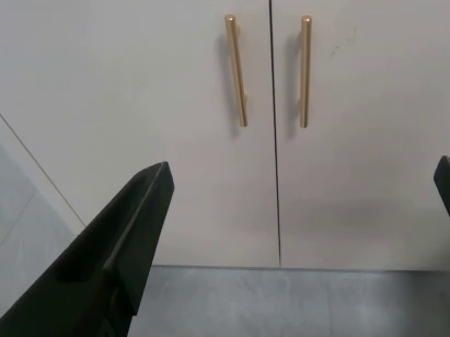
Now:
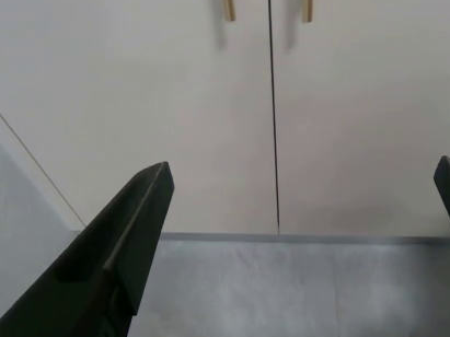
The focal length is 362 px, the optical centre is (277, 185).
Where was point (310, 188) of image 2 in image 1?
[307, 234]
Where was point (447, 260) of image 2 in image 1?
[429, 288]
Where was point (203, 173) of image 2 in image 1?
[216, 222]
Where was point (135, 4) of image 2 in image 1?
[168, 111]
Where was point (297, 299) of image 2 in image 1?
[296, 322]
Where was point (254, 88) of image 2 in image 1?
[261, 164]
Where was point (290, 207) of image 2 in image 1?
[290, 247]
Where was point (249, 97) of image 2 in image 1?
[257, 171]
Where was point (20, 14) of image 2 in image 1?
[77, 117]
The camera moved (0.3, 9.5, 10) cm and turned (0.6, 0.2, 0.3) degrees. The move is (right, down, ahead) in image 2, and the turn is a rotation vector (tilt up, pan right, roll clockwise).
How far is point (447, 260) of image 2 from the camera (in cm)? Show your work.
In image 1: (429, 288)
Lens distortion: small
With the camera's turn undone = (429, 288) rotated by (-0.6, -0.2, -0.3) degrees = (429, 291)
Disparity in y = 291 - 260 = 31 px
Pixels from centre = 291 - 185 = 106 px
Depth = (focal length * move down - pixels from centre * move ahead) / disparity = (362 * 9.5 - 106 * 10) / 31 = (3439 - 1060) / 31 = 2379 / 31 = 76.7 cm
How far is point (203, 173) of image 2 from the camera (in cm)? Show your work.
In image 1: (216, 222)
Lens distortion: small
With the camera's turn undone = (216, 222) rotated by (-0.6, -0.2, -0.3) degrees = (215, 226)
Disparity in y = 226 - 173 = 53 px
Pixels from centre = 226 - 185 = 41 px
Depth = (focal length * move down - pixels from centre * move ahead) / disparity = (362 * 9.5 - 41 * 10) / 53 = (3439 - 410) / 53 = 3029 / 53 = 57.2 cm
